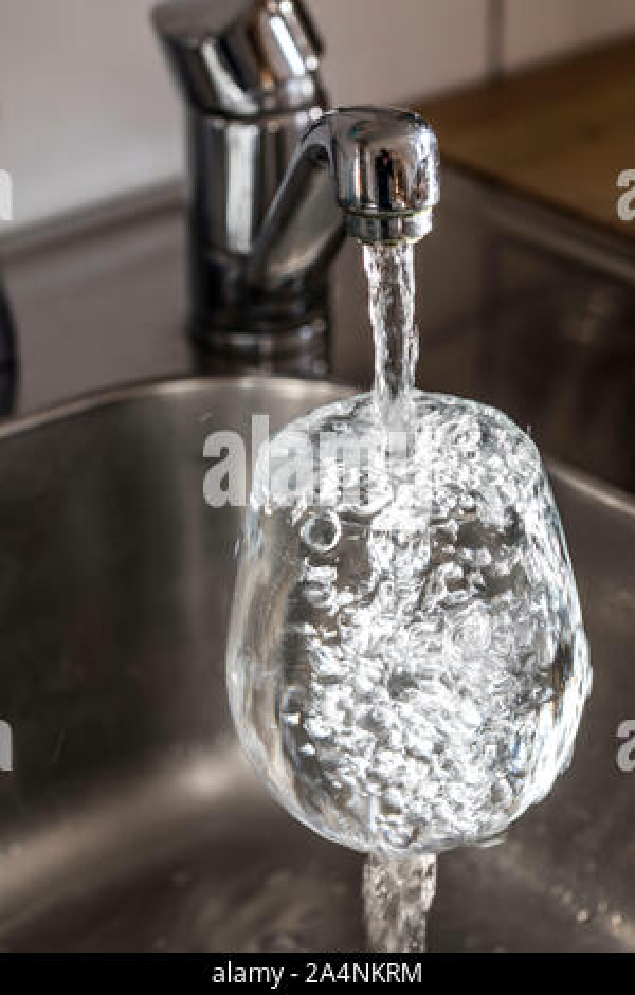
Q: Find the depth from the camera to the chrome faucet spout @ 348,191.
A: I'd estimate 811 mm.
